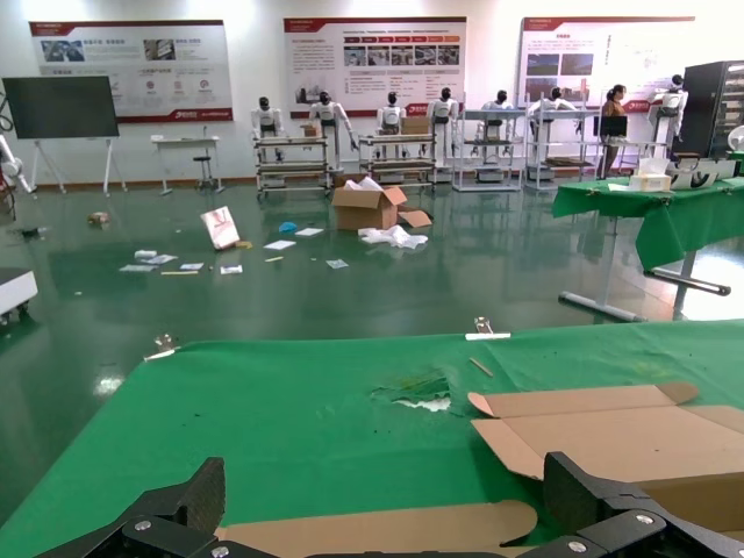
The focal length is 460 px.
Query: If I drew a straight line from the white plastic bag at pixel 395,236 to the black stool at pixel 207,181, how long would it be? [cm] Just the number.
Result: 457
